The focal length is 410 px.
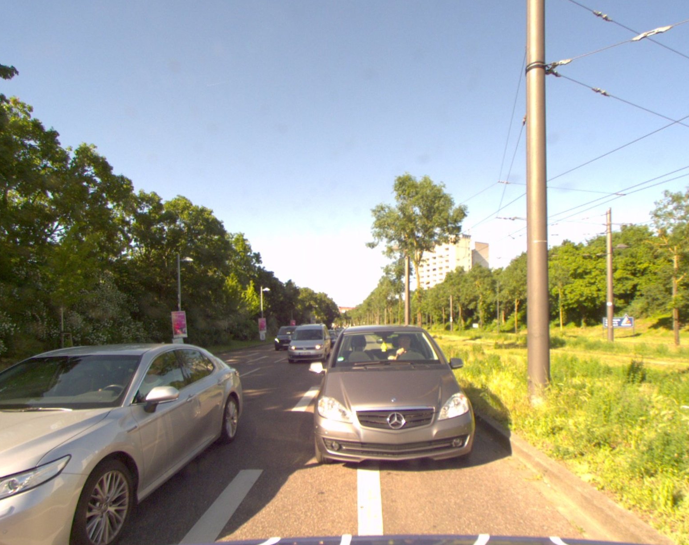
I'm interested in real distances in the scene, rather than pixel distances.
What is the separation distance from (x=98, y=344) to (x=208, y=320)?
21.8m

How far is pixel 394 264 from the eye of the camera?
32756 mm

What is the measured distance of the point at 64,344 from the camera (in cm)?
1886

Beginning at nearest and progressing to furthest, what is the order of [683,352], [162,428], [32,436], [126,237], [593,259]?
[32,436] < [162,428] < [683,352] < [126,237] < [593,259]

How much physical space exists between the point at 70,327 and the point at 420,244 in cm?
1844

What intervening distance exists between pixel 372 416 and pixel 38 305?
2165 cm

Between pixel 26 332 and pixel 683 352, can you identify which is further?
pixel 26 332

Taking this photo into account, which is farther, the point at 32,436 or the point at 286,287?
the point at 286,287

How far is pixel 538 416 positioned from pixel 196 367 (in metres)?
4.97

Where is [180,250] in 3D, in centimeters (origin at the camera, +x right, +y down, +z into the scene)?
(-1220, -153, 3095)

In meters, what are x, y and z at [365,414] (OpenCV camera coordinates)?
(0.22, 1.47, 4.02)

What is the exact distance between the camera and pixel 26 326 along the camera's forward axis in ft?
63.3

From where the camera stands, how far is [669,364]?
14176 mm

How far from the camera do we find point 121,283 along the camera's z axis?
2751cm

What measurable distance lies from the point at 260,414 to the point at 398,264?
24128 millimetres

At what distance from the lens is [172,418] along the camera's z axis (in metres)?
3.95

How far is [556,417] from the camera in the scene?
539 centimetres

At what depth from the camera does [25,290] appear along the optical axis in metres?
19.7

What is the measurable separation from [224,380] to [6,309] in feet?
56.0

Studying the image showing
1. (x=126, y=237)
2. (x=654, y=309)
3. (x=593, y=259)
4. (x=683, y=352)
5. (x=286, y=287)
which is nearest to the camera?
(x=683, y=352)

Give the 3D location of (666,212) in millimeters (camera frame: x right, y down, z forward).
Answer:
(16276, -2906, 21053)

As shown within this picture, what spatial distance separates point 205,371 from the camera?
5.27m

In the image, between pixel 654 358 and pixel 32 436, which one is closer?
pixel 32 436
